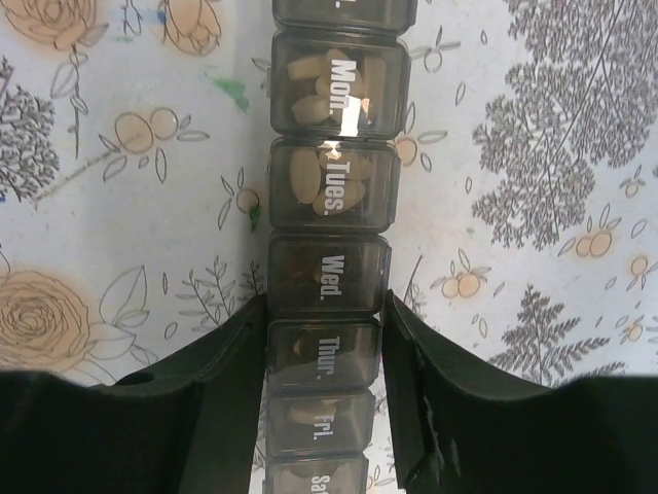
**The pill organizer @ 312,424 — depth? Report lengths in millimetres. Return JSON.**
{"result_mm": 141}

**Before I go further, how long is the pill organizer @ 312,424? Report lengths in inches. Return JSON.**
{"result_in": 1.5}

